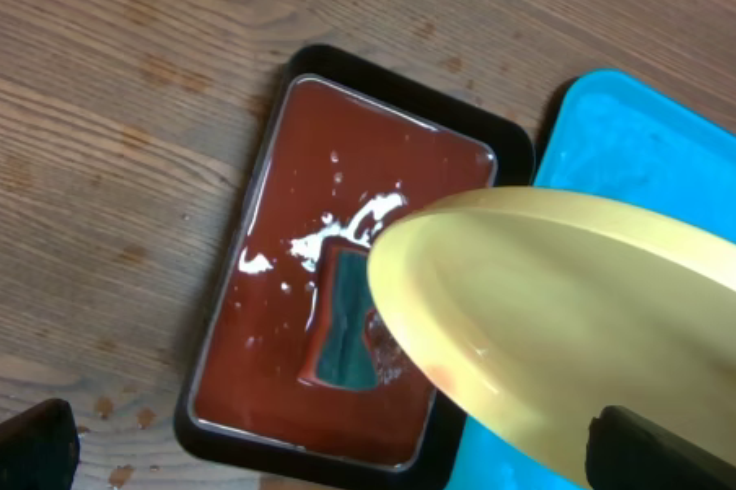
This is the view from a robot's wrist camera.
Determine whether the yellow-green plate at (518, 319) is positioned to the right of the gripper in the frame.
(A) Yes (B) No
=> A
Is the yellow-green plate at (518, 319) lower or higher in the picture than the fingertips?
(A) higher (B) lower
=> A
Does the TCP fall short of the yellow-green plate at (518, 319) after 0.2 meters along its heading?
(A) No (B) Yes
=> A
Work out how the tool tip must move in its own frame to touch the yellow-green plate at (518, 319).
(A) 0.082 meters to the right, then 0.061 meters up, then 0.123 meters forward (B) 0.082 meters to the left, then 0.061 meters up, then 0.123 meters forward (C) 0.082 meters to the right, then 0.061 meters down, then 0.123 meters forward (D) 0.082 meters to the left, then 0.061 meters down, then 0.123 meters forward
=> C
